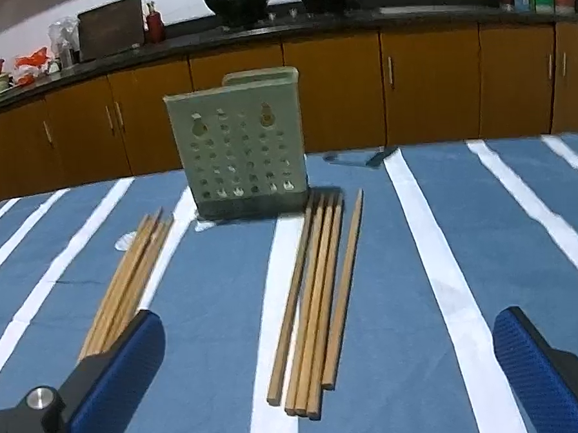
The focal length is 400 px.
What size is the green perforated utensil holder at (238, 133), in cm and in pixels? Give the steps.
Real span ≈ 16.2 cm
Opposite edges: (229, 74), (245, 217)
Span in pixels = √((245 − 229)² + (217 − 74)²) = 144 px
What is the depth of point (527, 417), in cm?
18.9
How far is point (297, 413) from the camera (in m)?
0.21
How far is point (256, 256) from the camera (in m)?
0.37
